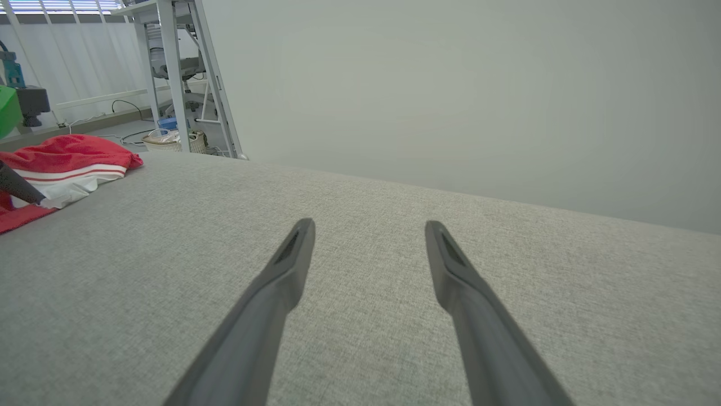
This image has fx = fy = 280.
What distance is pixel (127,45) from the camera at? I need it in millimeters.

2460 mm

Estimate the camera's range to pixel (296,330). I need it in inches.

6.0 in

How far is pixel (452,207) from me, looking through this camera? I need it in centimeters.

27.1 cm

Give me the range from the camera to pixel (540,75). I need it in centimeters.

37.5 cm

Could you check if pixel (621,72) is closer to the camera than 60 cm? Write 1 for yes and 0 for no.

1

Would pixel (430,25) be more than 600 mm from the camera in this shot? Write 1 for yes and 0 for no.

0

